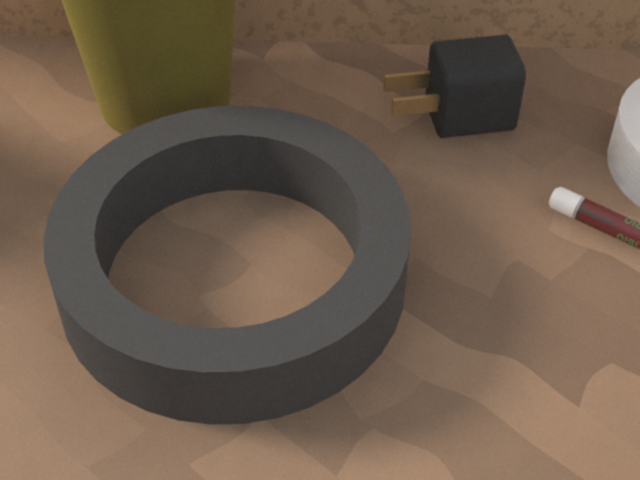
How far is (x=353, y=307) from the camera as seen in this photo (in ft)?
0.906

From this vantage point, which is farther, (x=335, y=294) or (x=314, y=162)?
(x=314, y=162)

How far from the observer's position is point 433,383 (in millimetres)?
289

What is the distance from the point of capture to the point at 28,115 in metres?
0.366

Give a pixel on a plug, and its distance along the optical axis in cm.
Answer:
[465,86], 33.9 cm

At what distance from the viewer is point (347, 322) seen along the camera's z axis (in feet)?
0.894

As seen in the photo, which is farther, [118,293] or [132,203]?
[132,203]

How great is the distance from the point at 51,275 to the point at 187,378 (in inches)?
2.00

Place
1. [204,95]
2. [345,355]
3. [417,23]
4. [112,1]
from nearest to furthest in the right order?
[345,355] < [112,1] < [204,95] < [417,23]

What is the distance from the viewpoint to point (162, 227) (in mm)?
329

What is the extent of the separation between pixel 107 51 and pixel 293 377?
125mm

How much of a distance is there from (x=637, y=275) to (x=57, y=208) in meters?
0.174

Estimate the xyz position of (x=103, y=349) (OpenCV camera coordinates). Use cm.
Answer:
(-5.6, 2.9, 27.1)

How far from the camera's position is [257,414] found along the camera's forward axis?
278 mm

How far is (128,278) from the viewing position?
315 millimetres

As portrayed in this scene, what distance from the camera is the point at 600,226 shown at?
324 mm

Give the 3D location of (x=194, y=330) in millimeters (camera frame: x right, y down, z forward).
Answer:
(-33, 24, 271)

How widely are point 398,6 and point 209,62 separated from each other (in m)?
0.083
